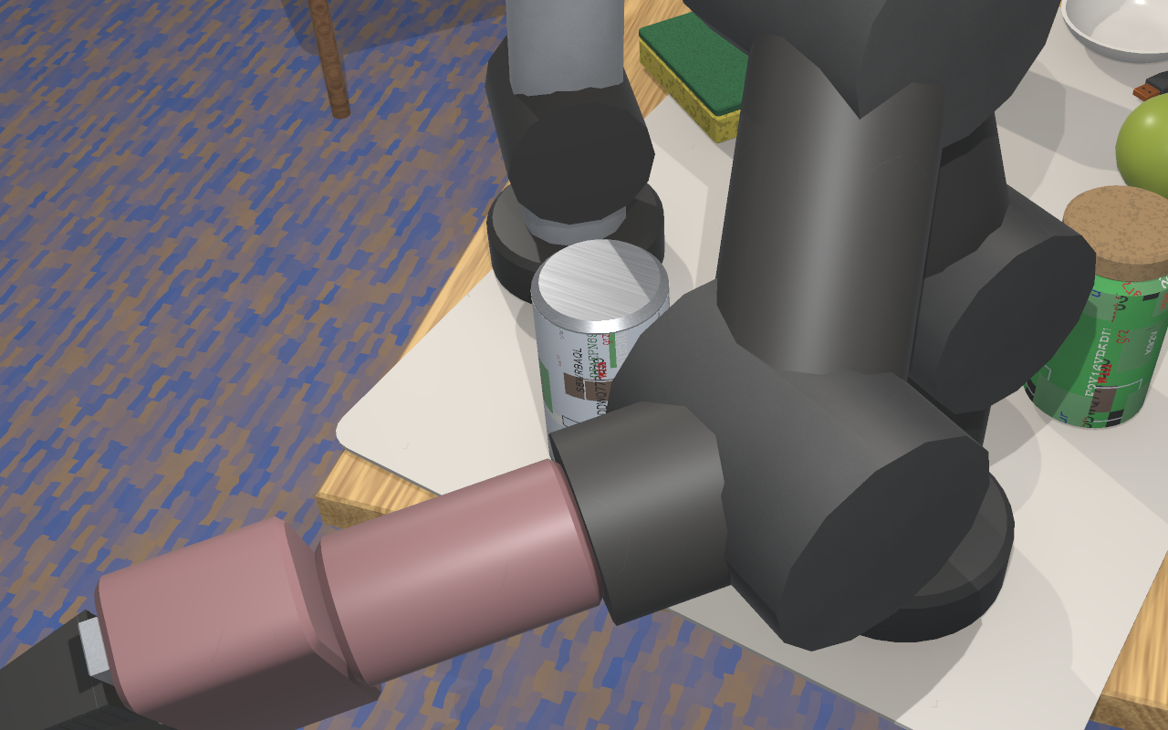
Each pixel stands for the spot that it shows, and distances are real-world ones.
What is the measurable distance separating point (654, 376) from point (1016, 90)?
0.627 meters

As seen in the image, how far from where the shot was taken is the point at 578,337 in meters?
0.671

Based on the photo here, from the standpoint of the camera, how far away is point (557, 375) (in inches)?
27.54

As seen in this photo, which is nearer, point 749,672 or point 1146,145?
point 1146,145

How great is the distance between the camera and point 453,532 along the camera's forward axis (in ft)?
1.404

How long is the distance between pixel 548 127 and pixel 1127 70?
0.457m

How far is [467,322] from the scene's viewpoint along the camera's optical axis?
850mm

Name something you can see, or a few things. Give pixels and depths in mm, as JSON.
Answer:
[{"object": "jar", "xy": [1113, 313], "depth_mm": 699}]

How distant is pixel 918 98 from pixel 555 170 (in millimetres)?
371

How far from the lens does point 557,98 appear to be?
2.493 ft

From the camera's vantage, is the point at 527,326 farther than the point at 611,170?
Yes

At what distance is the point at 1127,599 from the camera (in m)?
0.688

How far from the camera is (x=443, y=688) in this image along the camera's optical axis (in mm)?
1482

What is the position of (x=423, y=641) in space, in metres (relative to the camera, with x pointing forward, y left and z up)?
(0.427, 0.047, -0.082)

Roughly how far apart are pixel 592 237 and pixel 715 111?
0.515 feet

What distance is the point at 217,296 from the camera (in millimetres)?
1928

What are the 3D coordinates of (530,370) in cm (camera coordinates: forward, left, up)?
(81.9, 3.0, -0.3)

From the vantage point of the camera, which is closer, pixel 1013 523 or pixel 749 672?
pixel 1013 523
